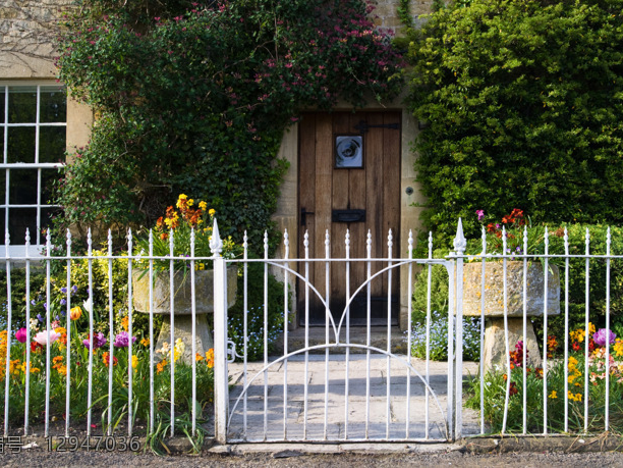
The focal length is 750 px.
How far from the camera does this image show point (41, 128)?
7.60m

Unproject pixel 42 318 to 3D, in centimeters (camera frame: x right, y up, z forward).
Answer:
(-218, -69, 620)

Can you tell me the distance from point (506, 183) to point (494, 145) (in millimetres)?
362

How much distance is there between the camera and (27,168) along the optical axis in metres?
7.62

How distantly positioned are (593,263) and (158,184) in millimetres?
3926

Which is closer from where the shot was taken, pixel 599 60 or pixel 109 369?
pixel 109 369

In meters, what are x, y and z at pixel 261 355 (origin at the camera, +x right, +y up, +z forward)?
(-0.39, -0.96, 5.94)

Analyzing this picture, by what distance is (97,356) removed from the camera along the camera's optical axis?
4547 mm

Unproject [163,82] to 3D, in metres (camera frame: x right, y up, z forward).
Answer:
(-1.27, 1.31, 6.53)

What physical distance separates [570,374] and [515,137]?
342 centimetres

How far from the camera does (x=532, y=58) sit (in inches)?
261

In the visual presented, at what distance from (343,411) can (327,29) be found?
13.1 feet

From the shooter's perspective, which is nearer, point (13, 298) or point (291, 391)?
point (291, 391)

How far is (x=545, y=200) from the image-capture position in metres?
6.77

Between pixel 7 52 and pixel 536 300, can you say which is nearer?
pixel 536 300

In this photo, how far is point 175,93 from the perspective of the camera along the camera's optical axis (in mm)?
6726

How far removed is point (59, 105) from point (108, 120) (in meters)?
1.02

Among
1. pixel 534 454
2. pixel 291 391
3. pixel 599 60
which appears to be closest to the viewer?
pixel 534 454

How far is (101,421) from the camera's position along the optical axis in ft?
12.6

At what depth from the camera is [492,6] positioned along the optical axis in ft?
22.0

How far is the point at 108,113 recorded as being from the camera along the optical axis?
6.93 metres

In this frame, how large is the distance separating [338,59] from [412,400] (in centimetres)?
356

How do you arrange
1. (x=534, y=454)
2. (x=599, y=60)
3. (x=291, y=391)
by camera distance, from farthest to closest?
1. (x=599, y=60)
2. (x=291, y=391)
3. (x=534, y=454)
